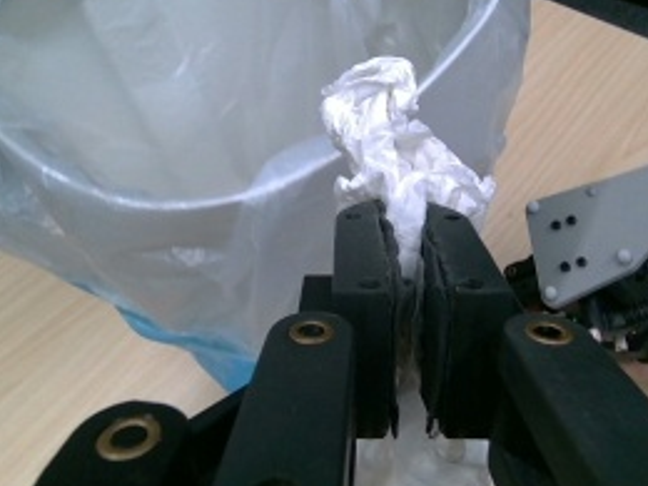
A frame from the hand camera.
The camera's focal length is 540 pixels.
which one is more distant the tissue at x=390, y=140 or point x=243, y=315 Point x=243, y=315.
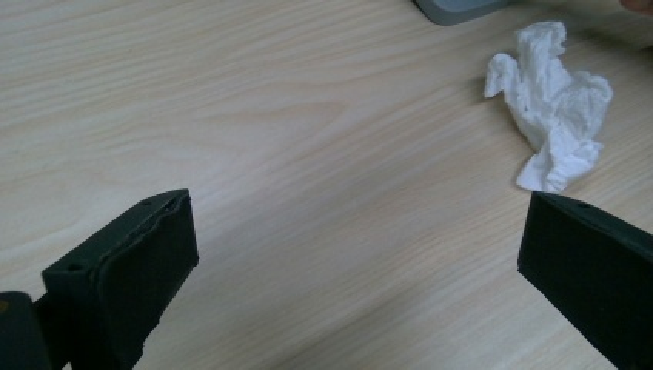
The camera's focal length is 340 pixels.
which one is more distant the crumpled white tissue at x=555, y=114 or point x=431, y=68 Point x=431, y=68.
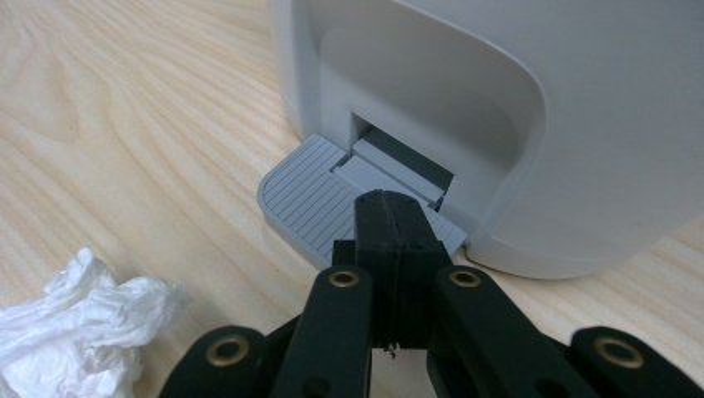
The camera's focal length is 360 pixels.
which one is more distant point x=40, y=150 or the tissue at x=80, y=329 Point x=40, y=150.
